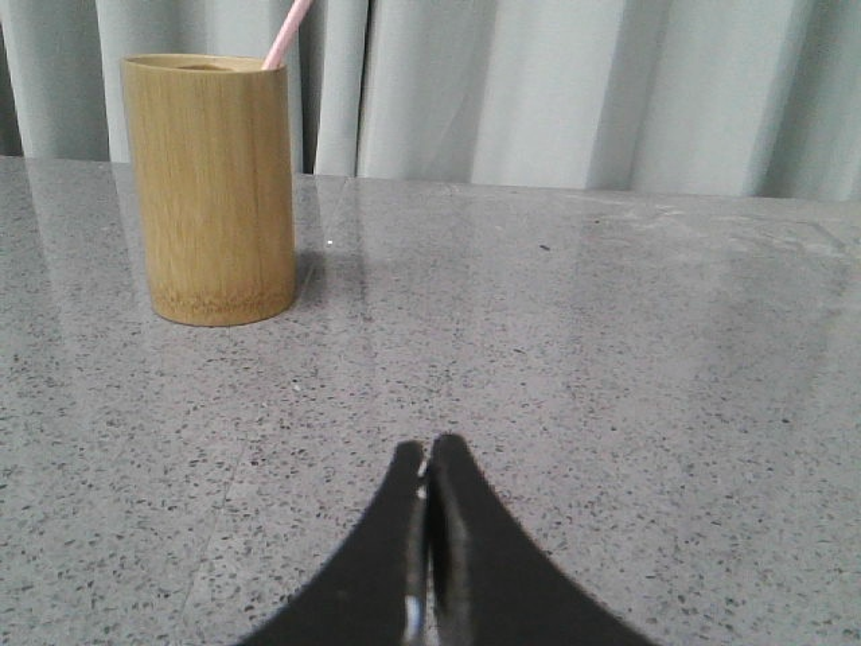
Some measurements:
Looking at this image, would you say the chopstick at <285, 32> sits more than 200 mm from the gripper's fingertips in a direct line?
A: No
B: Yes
B
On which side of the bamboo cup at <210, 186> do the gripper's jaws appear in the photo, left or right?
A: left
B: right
B
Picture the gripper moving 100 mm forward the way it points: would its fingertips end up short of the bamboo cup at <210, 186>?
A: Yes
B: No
A
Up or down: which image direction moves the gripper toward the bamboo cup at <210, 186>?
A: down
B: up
B
